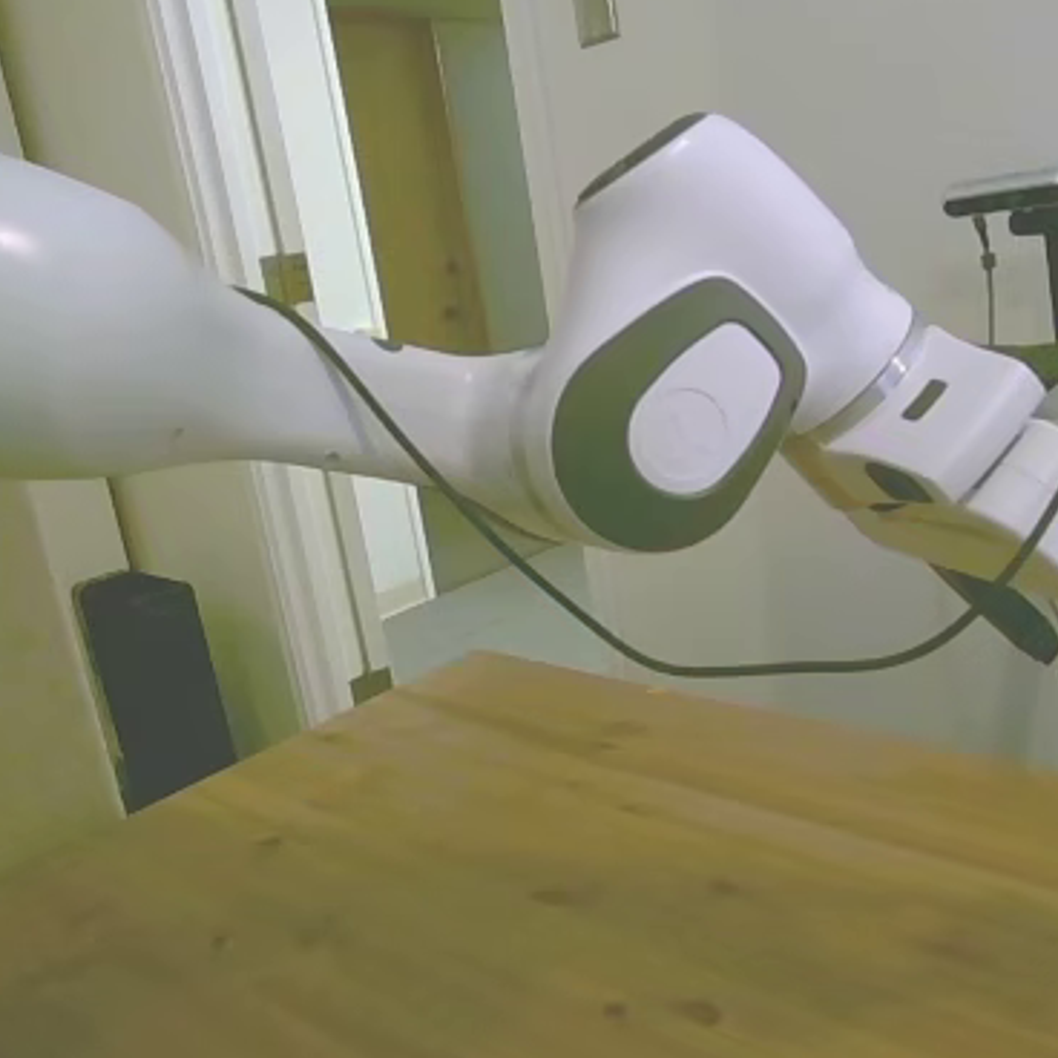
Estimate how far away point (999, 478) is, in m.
0.443
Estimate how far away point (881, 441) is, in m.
0.462
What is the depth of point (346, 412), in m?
0.492
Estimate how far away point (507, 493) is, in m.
0.503
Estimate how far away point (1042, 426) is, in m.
0.446
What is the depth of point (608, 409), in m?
0.415
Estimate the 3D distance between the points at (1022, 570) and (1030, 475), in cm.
6.2
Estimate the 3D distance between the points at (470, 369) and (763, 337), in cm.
15.7
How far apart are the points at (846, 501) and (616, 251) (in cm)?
15.4
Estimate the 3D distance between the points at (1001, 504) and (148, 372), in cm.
31.2
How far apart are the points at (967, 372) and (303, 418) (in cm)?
27.7
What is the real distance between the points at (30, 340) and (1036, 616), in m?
0.488
